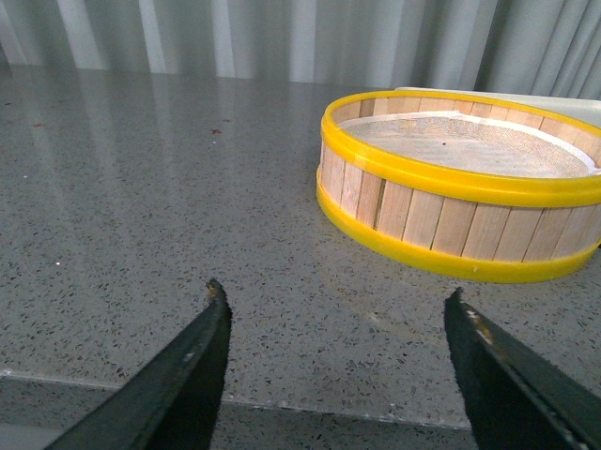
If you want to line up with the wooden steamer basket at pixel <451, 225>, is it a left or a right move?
Right for the wooden steamer basket at pixel <451, 225>.
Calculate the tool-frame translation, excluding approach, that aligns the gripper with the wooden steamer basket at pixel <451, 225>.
Move the gripper 0.079 metres right and 0.037 metres down.
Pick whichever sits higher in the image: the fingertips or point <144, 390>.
The fingertips are higher in the image.
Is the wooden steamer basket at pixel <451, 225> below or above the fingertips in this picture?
The wooden steamer basket at pixel <451, 225> appears above the fingertips in the picture.
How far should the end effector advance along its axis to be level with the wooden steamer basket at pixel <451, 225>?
That'd be 0.112 metres.
